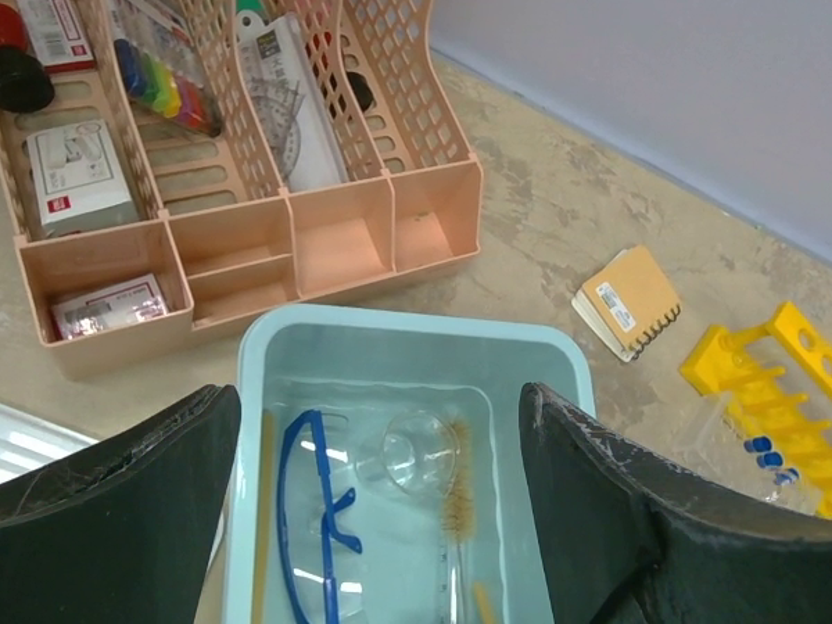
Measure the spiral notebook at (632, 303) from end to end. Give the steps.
True span ≈ 8.3 cm
Edge pixels: (602, 270), (659, 333)
Span in pixels = sqrt((659 - 602)^2 + (333 - 270)^2) = 85 px
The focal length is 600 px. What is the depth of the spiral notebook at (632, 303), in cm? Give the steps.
Distance = focal length * true span / span in pixels = 600 * 8.3 / 85 = 58.6 cm
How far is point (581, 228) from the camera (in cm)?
61.5
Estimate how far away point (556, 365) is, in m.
0.379
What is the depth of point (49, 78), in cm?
44.1
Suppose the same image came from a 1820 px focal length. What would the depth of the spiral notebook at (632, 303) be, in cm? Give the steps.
Distance = focal length * true span / span in pixels = 1820 * 8.3 / 85 = 177.7 cm
